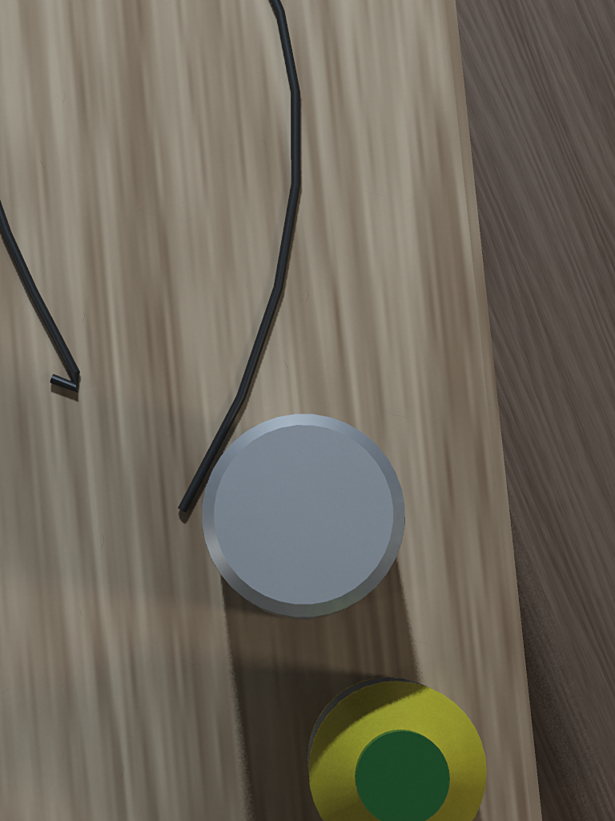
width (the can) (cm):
6.6
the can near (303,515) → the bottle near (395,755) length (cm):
8.2
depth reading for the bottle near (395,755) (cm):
69.1
